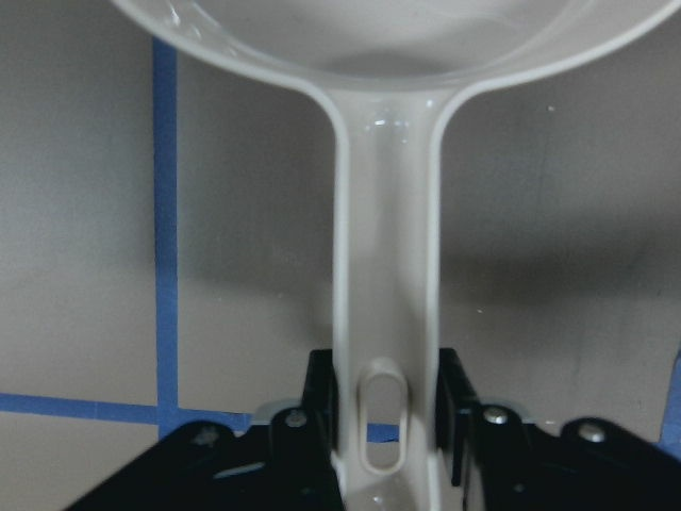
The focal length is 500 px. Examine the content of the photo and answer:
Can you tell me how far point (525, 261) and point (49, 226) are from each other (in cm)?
21.0

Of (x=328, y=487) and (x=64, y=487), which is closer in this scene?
(x=328, y=487)

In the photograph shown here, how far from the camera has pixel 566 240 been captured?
215mm

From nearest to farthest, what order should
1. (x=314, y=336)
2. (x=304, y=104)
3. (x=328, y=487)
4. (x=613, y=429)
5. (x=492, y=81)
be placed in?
1. (x=328, y=487)
2. (x=613, y=429)
3. (x=492, y=81)
4. (x=304, y=104)
5. (x=314, y=336)

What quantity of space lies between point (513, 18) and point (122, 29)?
157 millimetres

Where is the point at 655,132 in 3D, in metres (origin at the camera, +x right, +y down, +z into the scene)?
(0.127, -0.051, 0.205)

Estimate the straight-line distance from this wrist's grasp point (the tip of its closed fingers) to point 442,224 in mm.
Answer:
81

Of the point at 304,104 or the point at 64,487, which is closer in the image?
the point at 304,104

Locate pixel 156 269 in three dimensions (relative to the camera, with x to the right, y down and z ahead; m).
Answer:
(-0.086, 0.007, 0.222)

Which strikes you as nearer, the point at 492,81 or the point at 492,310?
the point at 492,81

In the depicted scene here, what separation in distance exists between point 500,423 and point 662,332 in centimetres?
15.8

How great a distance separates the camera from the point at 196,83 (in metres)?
0.206

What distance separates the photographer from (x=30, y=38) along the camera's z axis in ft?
0.668

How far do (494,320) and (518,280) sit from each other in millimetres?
21

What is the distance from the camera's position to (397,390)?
9.02 inches

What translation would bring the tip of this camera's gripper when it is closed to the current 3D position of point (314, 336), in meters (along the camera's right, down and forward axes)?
(-0.027, -0.001, 0.067)

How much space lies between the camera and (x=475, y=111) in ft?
0.673

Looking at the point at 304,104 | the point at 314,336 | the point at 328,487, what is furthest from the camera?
the point at 314,336

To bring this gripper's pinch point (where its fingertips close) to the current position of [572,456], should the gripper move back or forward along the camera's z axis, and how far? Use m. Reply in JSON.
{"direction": "back", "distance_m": 0.058}

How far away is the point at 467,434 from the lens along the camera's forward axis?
109 mm

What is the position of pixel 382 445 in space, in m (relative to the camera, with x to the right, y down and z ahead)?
(0.016, 0.090, 0.235)

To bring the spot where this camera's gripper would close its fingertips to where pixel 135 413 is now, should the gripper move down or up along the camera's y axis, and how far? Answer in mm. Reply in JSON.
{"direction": "down", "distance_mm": 37}

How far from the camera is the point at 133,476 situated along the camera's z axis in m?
0.090

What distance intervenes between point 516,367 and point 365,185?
4.93 inches

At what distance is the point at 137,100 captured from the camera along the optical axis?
0.681ft

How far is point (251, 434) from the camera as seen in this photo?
11.1 cm

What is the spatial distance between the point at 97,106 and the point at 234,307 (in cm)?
10.3
